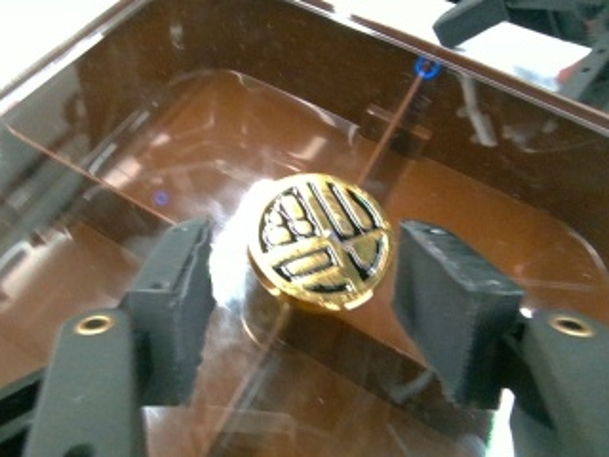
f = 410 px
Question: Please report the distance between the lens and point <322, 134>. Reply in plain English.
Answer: The range from the camera to point <322, 134> is 8.9 in.

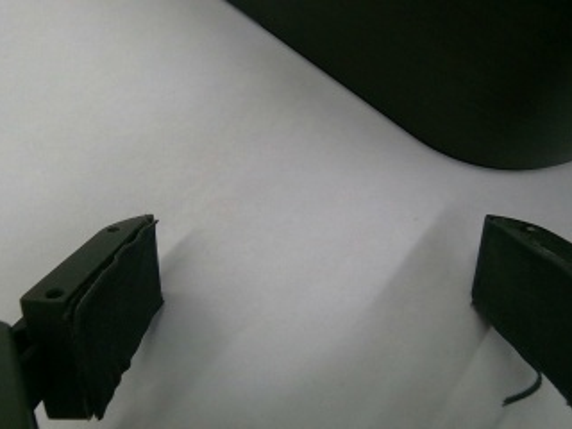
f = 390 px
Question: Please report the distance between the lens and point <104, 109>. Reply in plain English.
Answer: The range from the camera to point <104, 109> is 5.0 in.

